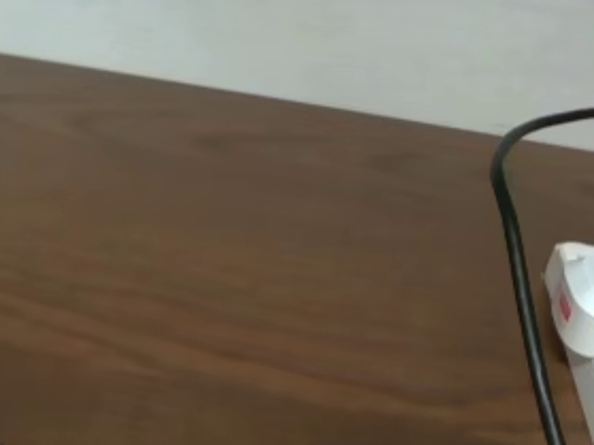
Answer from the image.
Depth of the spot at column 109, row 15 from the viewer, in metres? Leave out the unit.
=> 0.601
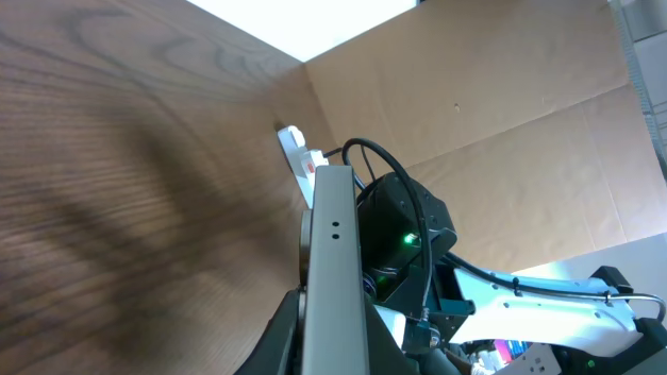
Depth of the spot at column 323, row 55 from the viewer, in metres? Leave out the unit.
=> 1.037
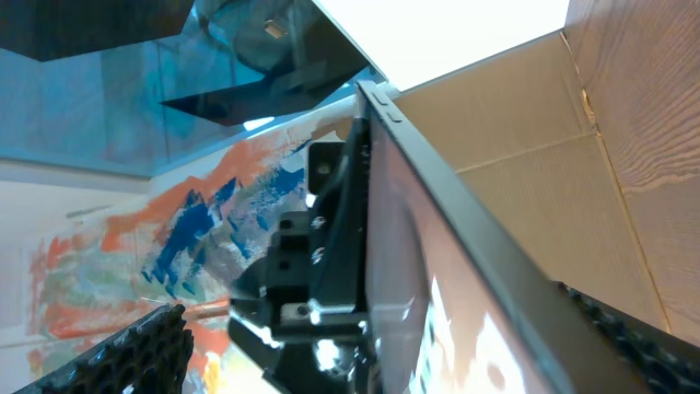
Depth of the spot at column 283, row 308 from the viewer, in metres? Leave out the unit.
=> 0.172
